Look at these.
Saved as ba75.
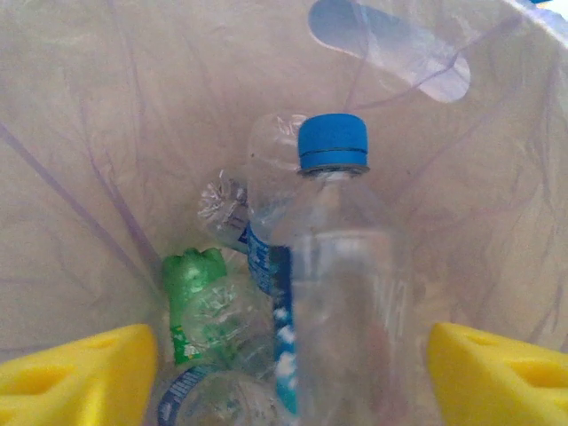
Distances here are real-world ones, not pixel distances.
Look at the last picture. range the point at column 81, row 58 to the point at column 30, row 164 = 58 mm.
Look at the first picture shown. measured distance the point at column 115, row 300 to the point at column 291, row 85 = 201 mm.
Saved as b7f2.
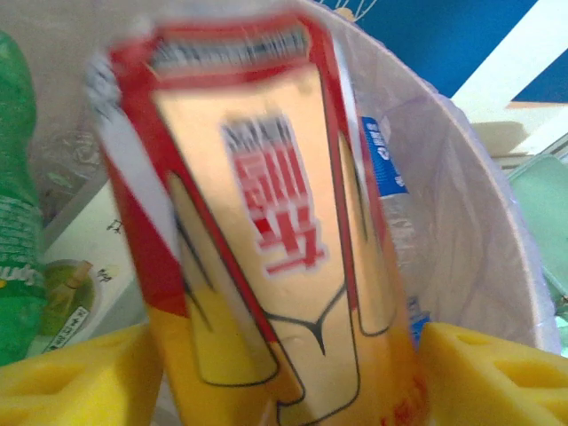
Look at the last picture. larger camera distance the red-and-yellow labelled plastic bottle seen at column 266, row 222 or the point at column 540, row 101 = The point at column 540, row 101.
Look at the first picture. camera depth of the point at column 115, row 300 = 262 mm.
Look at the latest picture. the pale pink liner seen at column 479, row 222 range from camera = 153 mm.
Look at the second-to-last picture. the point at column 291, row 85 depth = 212 mm.
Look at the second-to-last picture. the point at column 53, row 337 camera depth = 197 mm.
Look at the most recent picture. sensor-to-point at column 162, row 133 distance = 63 mm.
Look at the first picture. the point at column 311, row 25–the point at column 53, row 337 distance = 223 mm.
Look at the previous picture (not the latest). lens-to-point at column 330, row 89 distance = 205 mm.
